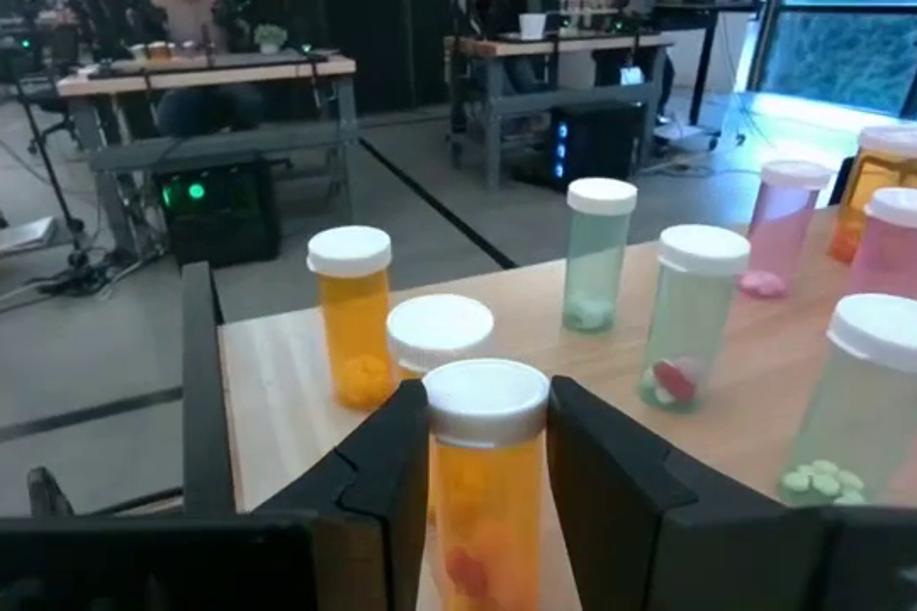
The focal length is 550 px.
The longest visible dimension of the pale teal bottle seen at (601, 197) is 6.5 cm.
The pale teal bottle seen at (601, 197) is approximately 2.2 cm in width.
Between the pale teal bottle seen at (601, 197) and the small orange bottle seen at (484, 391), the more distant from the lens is the pale teal bottle.
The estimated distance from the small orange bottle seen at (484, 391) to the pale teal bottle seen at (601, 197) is 13.5 cm.
